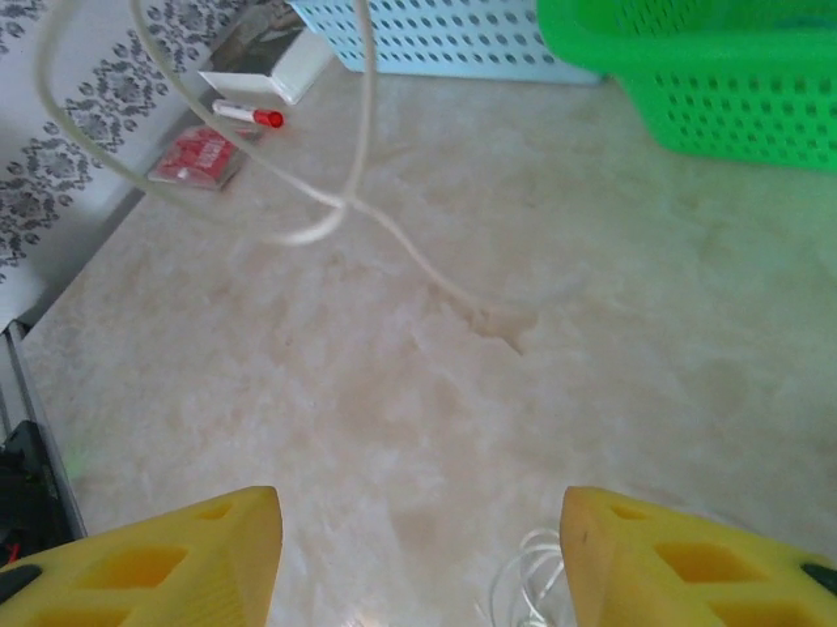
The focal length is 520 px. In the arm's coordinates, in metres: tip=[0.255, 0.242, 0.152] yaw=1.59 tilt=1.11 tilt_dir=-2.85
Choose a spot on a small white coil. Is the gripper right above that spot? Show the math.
Small white coil: at (530, 588)
Going straight down, the gripper lands at: (601, 589)
Offset right in the image ≈ -0.028 m
Offset up in the image ≈ 0.003 m
Image right, in the arm's axes = (cos(yaw), sin(yaw)) = (cos(1.59), sin(1.59)) = (-0.019, 1.000)
Image up, in the arm's axes = (-sin(yaw), cos(yaw)) = (-1.000, -0.019)
Move = offset right × image right + offset up × image up = -0.028 × (-0.019, 1.000) + 0.003 × (-1.000, -0.019) = (-0.002, -0.028) m
Target = tip + move = (0.255, 0.242) + (-0.002, -0.028) = (0.253, 0.214) m
Distance to move = √((-0.002)² + (-0.028)²) = 0.028 m
Lined up (within 0.02 m)? 0.028 ≥ 0.02, so no
